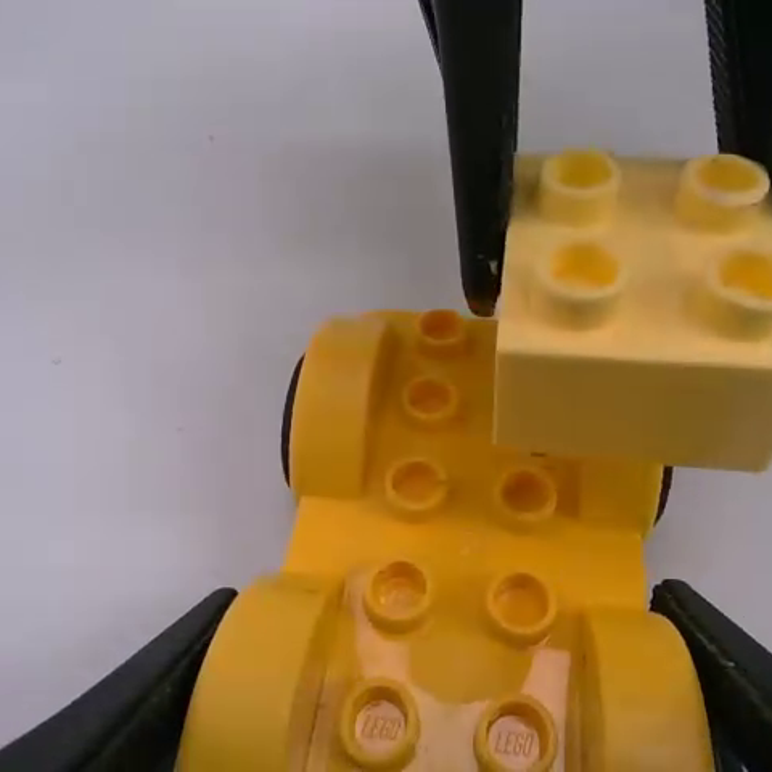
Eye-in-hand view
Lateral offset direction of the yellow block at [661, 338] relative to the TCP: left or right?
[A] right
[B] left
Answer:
A
